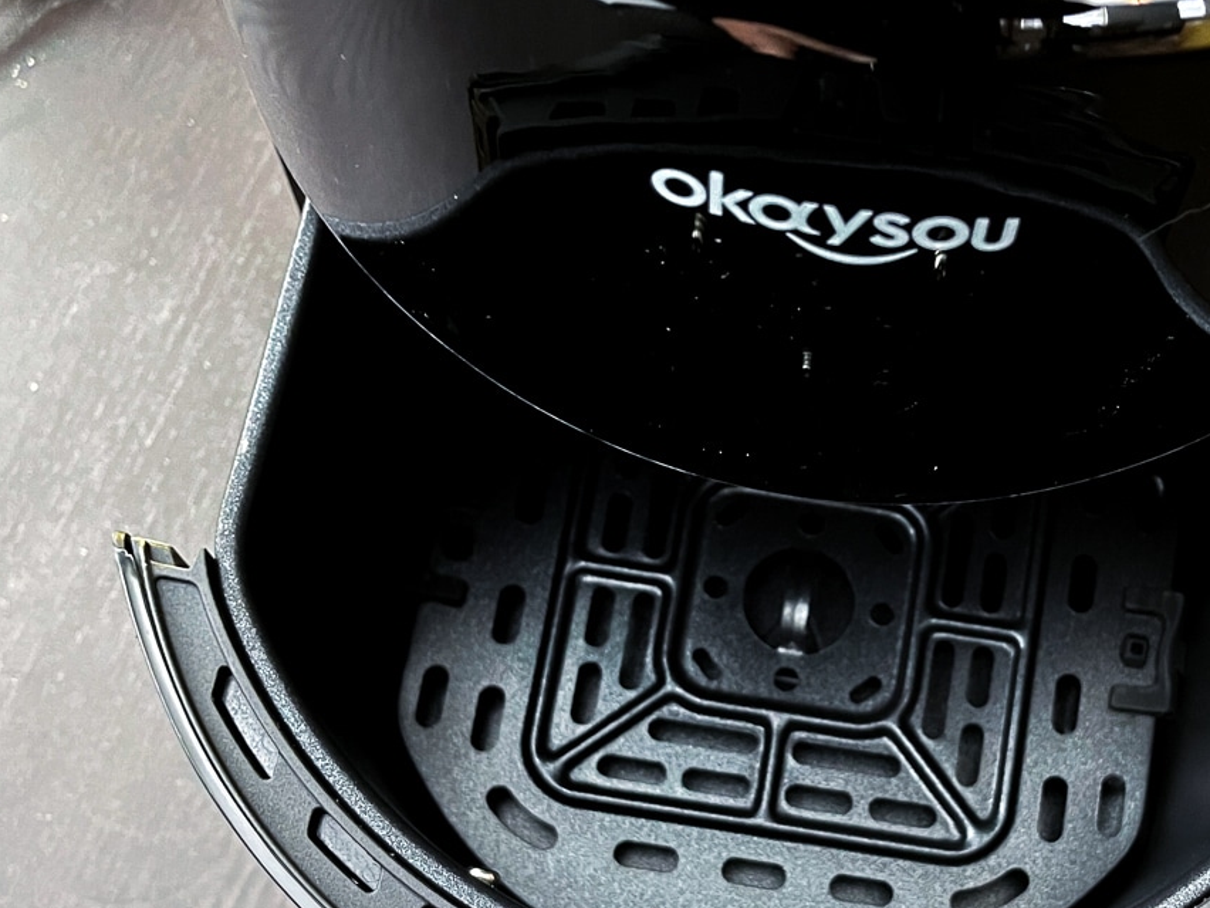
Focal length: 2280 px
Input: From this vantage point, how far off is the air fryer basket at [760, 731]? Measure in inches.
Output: 19.6 inches
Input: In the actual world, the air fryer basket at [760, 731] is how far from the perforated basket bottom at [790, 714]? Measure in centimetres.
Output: 0.7 centimetres
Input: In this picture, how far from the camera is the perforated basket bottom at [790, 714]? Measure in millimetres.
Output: 499 millimetres
